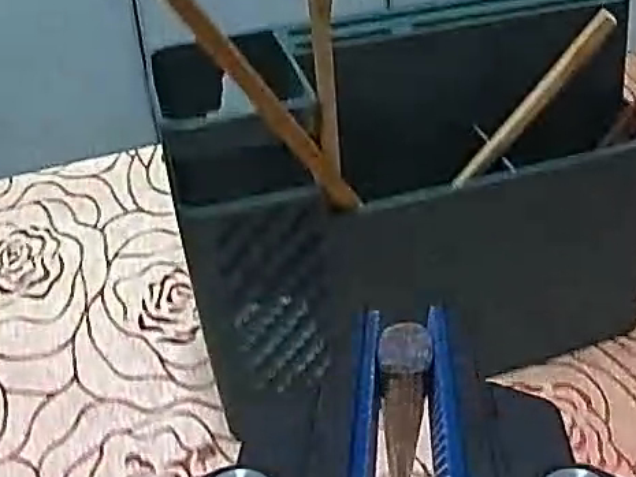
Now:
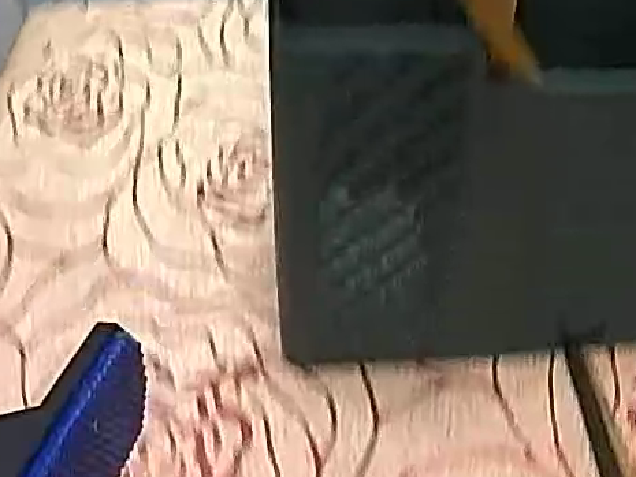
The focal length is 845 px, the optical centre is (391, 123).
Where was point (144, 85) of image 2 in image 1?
[75, 241]
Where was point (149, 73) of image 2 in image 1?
[77, 230]
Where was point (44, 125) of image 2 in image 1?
[2, 289]
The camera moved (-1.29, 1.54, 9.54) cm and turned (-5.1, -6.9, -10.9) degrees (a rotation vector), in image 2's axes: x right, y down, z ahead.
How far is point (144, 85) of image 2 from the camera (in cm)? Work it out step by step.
In image 1: (75, 241)
Lens distortion: too large to triangulate
Depth by eye ≈ 43.2 cm
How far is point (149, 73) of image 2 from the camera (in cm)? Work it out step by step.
In image 1: (77, 230)
Lens distortion: too large to triangulate
Depth by eye ≈ 44.2 cm
